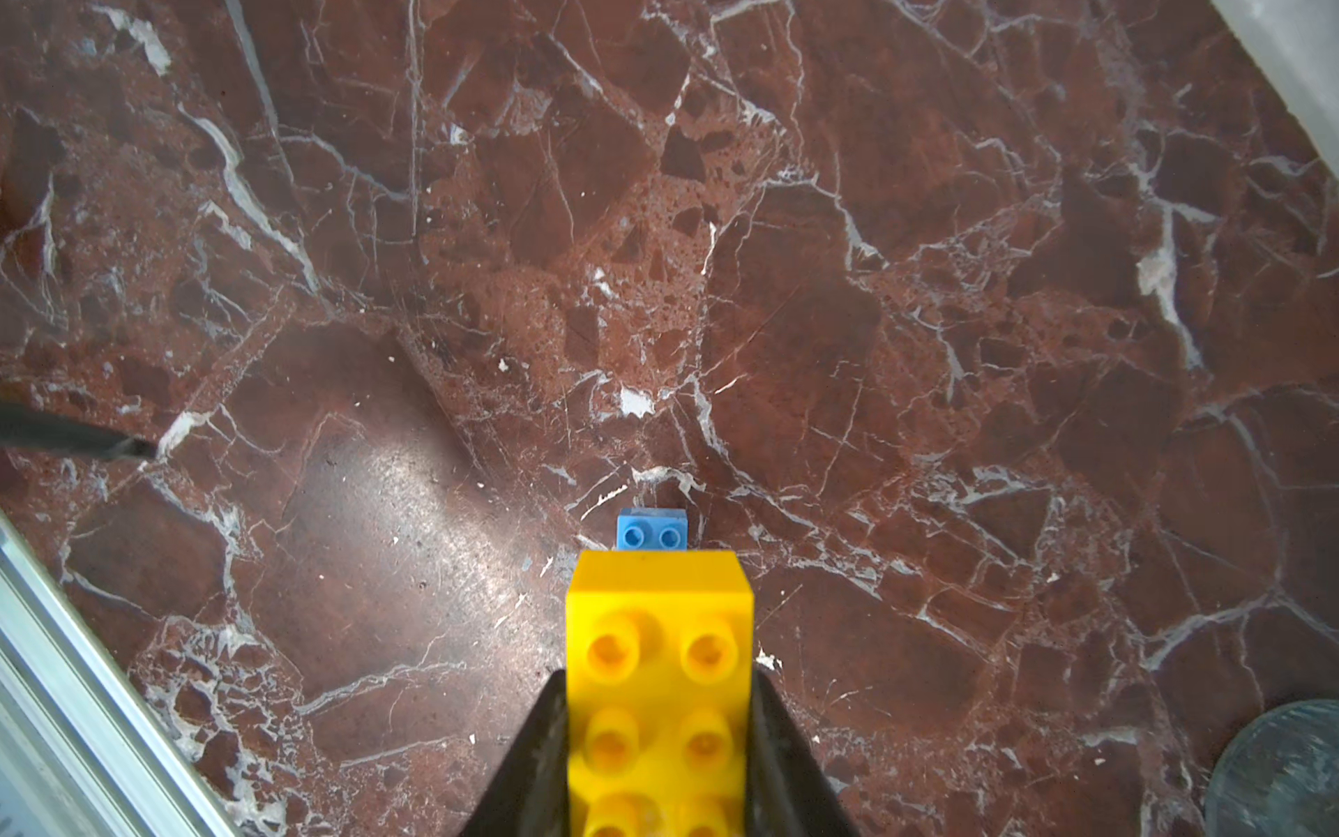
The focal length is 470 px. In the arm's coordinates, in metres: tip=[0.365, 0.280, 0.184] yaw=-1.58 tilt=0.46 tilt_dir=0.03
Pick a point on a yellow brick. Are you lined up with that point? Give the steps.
Yellow brick: pixel (657, 608)
Going straight down, the gripper lands at: (657, 690)
Gap right in the image ≈ 0.001 m
Gap up in the image ≈ 0.021 m
Image right, in the arm's axes = (cos(yaw), sin(yaw)) = (cos(-1.58), sin(-1.58)) = (-0.009, -1.000)
Image up, in the arm's axes = (-sin(yaw), cos(yaw)) = (1.000, -0.009)
Move = gap right × image right + gap up × image up = 0.001 × (-0.009, -1.000) + 0.021 × (1.000, -0.009) = (0.021, -0.001) m
Target = tip + move = (0.365, 0.280) + (0.021, -0.001) = (0.386, 0.279) m
Length of the move = √(0.021² + (-0.001)²) = 0.021 m
Lined up (within 0.02 m)? 0.021 ≥ 0.02, so no
